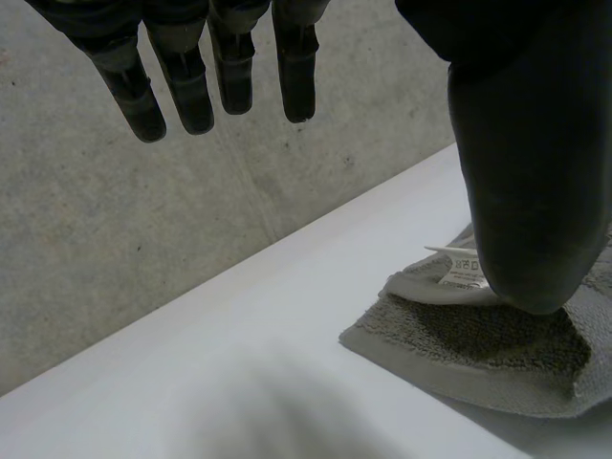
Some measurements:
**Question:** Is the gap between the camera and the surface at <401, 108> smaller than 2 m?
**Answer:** yes

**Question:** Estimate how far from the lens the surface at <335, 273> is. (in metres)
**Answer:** 0.47 m

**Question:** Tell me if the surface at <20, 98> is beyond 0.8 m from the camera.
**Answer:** no

